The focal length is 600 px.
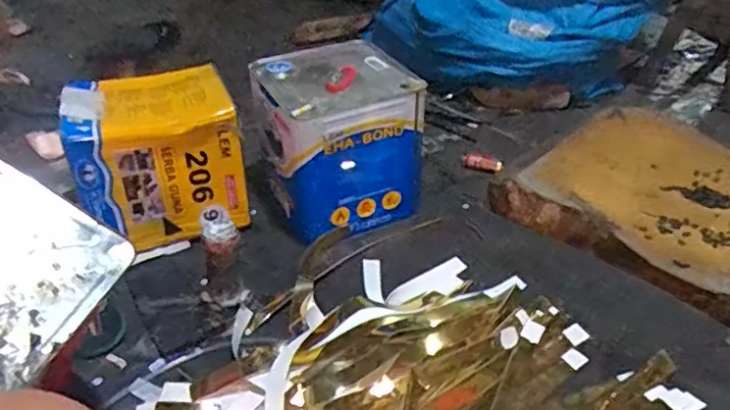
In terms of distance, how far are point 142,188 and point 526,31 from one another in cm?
88.5

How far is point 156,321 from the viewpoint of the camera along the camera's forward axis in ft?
2.767

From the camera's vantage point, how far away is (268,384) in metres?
0.758

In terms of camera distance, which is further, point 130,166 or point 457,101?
point 457,101

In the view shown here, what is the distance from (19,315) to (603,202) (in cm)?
88.1

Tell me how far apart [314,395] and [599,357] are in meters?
0.406

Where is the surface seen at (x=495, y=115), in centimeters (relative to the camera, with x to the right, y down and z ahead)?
(30.2, -20.7, 138.0)

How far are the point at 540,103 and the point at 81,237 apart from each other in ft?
3.604

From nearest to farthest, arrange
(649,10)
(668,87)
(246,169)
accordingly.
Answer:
(246,169)
(649,10)
(668,87)

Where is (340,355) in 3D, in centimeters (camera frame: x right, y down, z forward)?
(-3.1, 19.5, 77.4)

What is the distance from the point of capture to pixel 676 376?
80.9 centimetres

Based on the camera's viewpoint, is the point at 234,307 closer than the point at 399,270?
Yes

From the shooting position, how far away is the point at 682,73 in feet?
5.051

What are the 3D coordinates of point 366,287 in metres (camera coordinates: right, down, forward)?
(0.002, 0.131, 0.946)

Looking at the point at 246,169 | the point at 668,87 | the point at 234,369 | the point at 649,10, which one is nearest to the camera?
the point at 234,369

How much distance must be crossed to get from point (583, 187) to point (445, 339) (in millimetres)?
414

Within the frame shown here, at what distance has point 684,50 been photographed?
163.6 centimetres

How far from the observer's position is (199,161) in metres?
0.958

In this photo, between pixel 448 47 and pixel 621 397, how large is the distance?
859 millimetres

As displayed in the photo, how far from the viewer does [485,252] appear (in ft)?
3.300

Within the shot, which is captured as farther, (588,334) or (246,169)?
(246,169)

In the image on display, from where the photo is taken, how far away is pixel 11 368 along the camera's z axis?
0.479 metres

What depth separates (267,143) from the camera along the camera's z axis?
979mm
